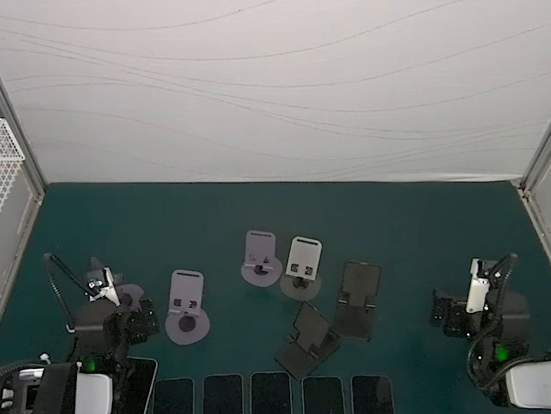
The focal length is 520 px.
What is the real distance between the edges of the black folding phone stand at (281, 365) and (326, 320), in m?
0.133
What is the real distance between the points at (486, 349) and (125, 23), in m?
0.837
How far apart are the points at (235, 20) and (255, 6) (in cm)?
4.3
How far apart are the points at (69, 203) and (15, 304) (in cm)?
29.1
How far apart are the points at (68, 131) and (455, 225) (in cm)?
90.7
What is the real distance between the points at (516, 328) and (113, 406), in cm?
57.5
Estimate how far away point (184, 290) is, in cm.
94.7
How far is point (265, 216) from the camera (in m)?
1.208
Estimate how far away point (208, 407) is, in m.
0.888
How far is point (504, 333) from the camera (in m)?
0.741
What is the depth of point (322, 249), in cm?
100.4
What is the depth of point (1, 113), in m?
1.074
